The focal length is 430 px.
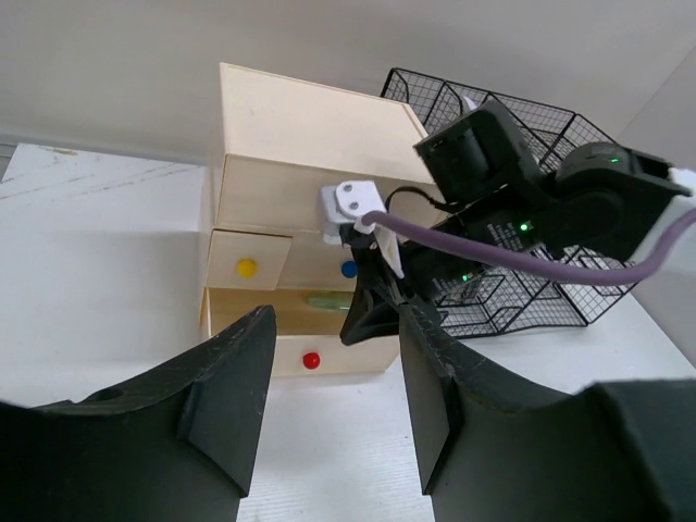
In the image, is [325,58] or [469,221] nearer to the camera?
[469,221]

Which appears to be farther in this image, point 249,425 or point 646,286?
point 646,286

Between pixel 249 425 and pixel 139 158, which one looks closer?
pixel 249 425

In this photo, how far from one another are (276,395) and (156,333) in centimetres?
15.0

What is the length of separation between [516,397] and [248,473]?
0.079m

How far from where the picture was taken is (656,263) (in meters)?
0.255

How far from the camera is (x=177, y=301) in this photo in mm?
505

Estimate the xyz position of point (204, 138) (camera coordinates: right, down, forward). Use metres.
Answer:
(-0.241, -0.212, 0.698)

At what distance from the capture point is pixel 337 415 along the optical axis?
47.3 centimetres

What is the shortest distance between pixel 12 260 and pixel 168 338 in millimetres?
196

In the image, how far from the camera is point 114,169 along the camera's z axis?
2.042ft

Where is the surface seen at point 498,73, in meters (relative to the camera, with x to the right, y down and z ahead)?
(0.259, -0.340, 0.741)

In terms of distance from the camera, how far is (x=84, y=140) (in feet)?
2.138

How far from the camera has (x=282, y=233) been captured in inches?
16.00

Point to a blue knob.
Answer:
(348, 269)

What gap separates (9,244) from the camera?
48.2cm

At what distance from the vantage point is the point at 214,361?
0.306 feet

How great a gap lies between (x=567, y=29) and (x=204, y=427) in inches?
33.86

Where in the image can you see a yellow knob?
(247, 266)

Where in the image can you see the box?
[299,141]
